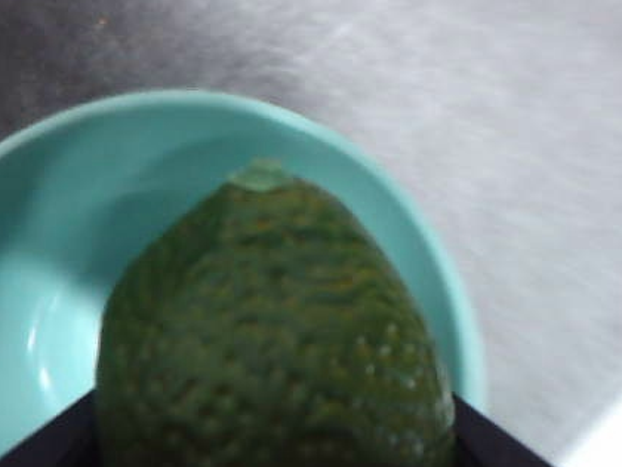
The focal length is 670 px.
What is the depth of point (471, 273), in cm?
20.3
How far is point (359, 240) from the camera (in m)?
0.090
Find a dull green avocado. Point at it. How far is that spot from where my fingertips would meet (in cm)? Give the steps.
Where the fingertips would meet: pixel (274, 387), depth ≈ 12.3 cm
Dull green avocado: pixel (276, 414), depth ≈ 7.3 cm
Ahead = object depth − fingertip depth = 7.3 − 12.3 = -5.0 cm
Right of the fingertips ≈ 0.0 cm
Down from the fingertips ≈ -0.9 cm
Straight-line distance = √(ahead² + right² + down²) = √((-5.0)² + 0.0² + (-0.9)²) = 5.1 cm
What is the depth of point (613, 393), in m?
0.216
